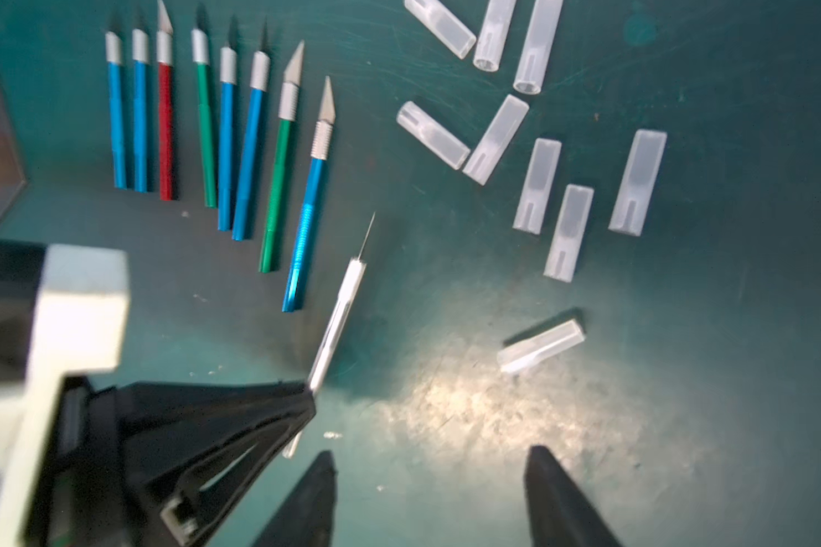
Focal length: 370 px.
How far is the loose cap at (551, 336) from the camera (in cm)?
18.1
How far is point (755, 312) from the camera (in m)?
0.150
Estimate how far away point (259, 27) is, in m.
0.244
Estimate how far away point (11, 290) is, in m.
0.102
